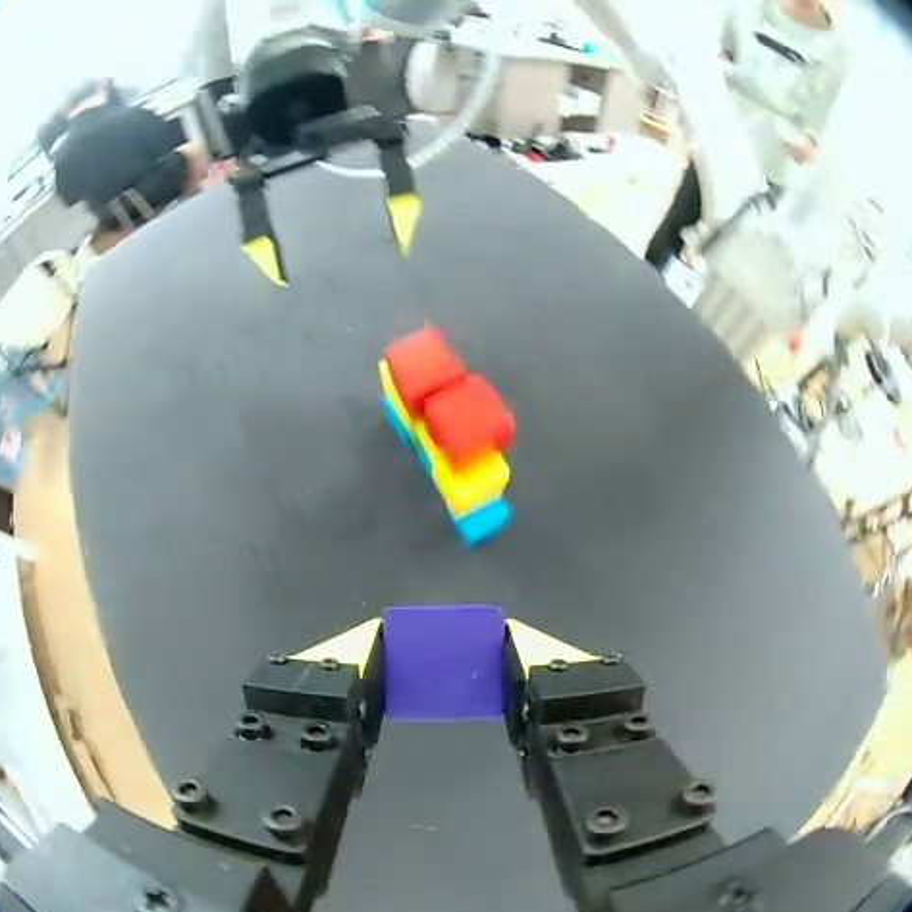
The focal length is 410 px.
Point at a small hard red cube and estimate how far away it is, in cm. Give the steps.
Location: (469, 423)
Edges: (434, 442), (504, 401)
Size in pixels = √((504 − 434)² + (442 − 401)²) = 81 px
True size ≈ 3.8 cm
Depth = focal length × true size / size in pixels = 410 × 3.8 / 81 = 19.2 cm
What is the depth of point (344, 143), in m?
0.21
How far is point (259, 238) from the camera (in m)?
0.23
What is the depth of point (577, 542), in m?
0.28
